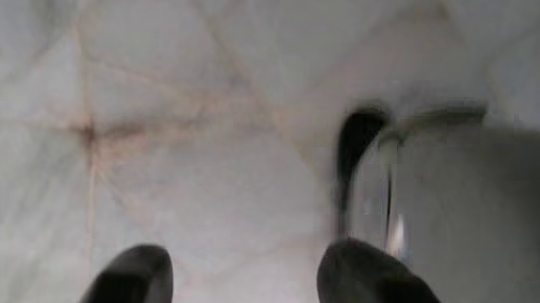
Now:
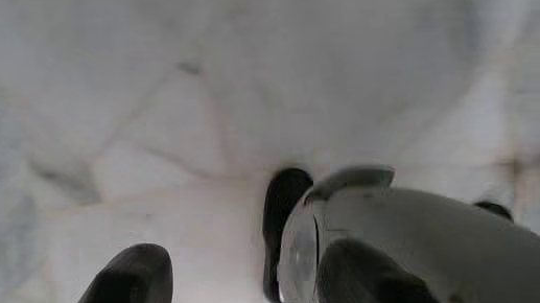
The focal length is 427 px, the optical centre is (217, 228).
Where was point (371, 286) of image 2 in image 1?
on the gripper
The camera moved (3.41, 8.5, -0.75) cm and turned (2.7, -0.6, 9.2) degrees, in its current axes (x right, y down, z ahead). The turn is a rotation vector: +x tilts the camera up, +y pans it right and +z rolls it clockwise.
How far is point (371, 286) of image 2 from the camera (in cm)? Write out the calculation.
Same point in image 1: it moves with the camera, so can't triangulate
Depth: about 7.7 cm
